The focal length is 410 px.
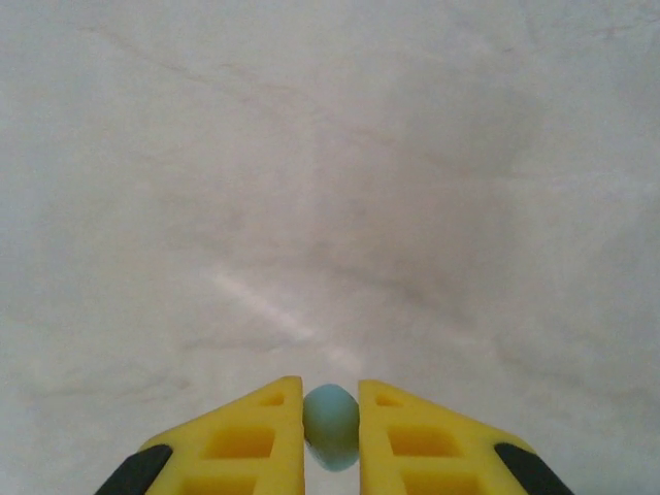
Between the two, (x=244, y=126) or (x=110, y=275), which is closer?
(x=244, y=126)

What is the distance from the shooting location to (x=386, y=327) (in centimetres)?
13.0

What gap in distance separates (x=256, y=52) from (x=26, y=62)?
8.1 centimetres

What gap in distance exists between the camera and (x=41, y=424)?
192 millimetres

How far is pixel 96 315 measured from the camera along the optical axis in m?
0.16

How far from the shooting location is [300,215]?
125 mm

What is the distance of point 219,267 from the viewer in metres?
0.14

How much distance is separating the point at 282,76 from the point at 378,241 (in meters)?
0.06

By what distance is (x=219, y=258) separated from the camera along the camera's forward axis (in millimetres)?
137

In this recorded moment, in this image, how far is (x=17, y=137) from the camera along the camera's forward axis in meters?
0.14

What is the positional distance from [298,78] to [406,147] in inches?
1.40

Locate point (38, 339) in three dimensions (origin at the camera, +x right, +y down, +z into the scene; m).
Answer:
(-0.124, 0.039, 0.173)

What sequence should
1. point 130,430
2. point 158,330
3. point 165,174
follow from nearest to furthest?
point 165,174 < point 158,330 < point 130,430

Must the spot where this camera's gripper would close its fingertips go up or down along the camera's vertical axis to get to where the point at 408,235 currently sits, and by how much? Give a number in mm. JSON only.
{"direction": "up", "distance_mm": 39}

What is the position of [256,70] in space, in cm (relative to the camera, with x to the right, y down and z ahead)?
(-2.0, -5.0, 11.4)

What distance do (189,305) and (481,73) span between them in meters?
0.12

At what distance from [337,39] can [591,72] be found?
6.2 cm

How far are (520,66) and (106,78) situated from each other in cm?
12.0

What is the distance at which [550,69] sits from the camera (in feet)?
0.32

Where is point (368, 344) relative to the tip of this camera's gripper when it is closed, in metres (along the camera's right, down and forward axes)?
(0.013, -0.003, 0.041)

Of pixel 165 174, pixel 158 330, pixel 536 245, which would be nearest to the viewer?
pixel 536 245

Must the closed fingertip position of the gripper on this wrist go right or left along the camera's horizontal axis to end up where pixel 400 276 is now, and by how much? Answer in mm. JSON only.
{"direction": "right", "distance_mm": 21}

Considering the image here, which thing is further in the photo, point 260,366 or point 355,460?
point 260,366

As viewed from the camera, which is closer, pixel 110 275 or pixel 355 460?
pixel 355 460

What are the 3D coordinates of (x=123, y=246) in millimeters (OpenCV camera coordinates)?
(-73, -1, 146)

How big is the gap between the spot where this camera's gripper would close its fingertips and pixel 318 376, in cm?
5.1

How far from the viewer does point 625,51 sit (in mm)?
92
